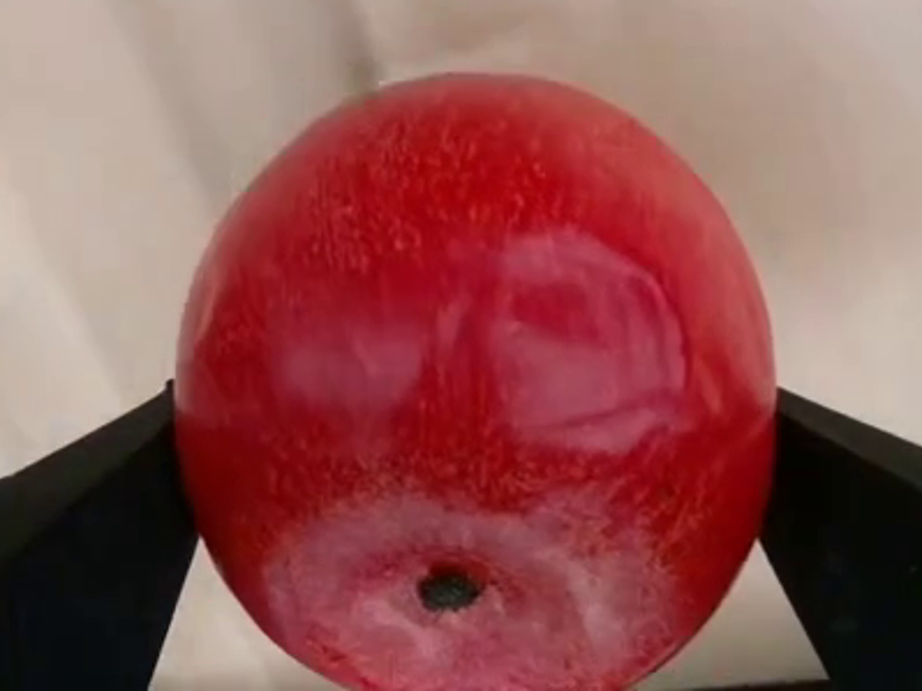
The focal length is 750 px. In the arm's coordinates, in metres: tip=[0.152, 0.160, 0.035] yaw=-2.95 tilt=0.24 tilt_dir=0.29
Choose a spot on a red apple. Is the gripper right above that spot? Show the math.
Red apple: pixel (474, 380)
Where the gripper would land: (480, 404)
Error right in the image: about 0.004 m
Error up in the image: about 0.022 m
Image right, in the arm's axes = (cos(yaw), sin(yaw)) = (cos(-2.95), sin(-2.95)) = (-0.982, -0.190)
Image up, in the arm's axes = (-sin(yaw), cos(yaw)) = (0.190, -0.982)
Move = error right * image right + error up * image up = 0.004 * (-0.982, -0.190) + 0.022 * (0.190, -0.982) = (0.000, -0.022) m
Goal = tip + move = (0.152, 0.160) + (0.000, -0.022) = (0.152, 0.138) m
Length of the move = sqrt(0.000^2 + (-0.022)^2) = 0.022 m
Lined up (within 0.02 m)? 0.022 >= 0.02, so no
